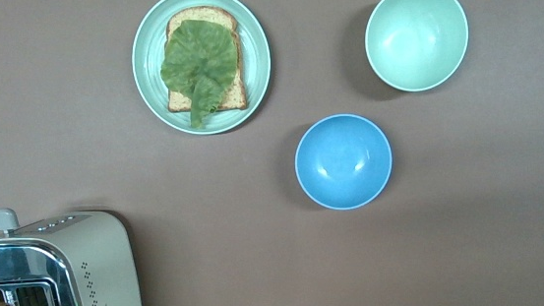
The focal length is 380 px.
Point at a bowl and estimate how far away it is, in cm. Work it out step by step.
Position in the image: (416, 31)
Edges: (365, 36), (467, 36)
Apparent size = 467 - 365 = 102 px
Physical size ≈ 13.5 cm
Distance from the camera = focal length * physical size / apparent size = 380 * 13.5 / 102 = 50.3 cm
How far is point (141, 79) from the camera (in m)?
0.553
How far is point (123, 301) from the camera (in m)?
0.569
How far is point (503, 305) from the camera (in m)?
0.629
